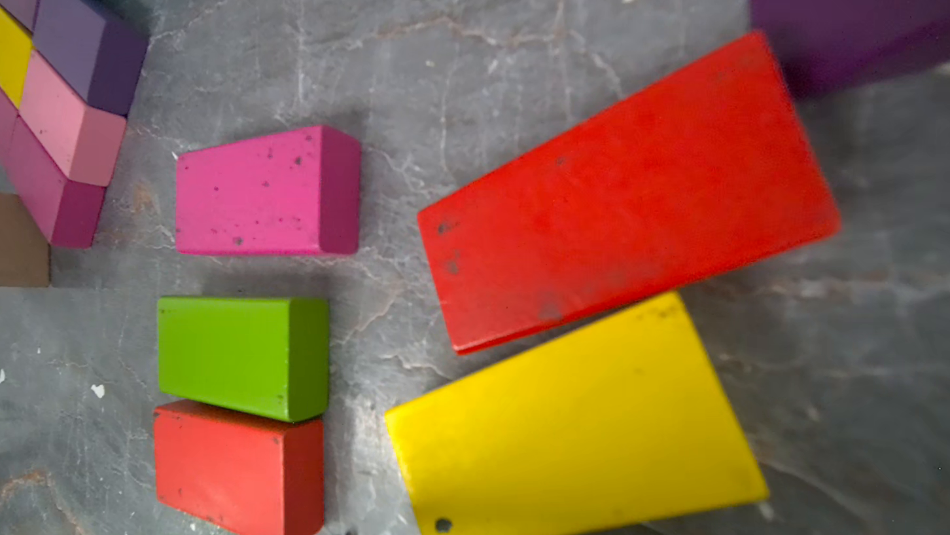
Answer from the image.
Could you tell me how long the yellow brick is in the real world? 2.3 inches
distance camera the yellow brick 2.9 inches
